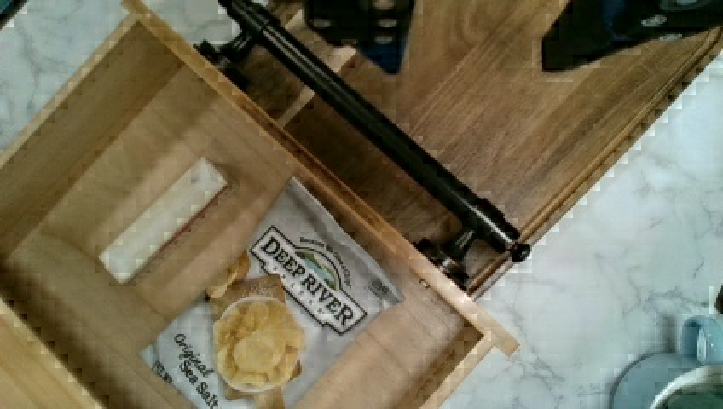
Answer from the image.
What's the length of the vector from point [297, 258] to the drawer at [103, 171] (m)?
Answer: 0.194 metres
In three-dimensional space, how far apart are the chip bag at [282, 314] and point [585, 246] (m)?
Answer: 0.255 metres
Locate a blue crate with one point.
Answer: I can't find the blue crate in this picture.
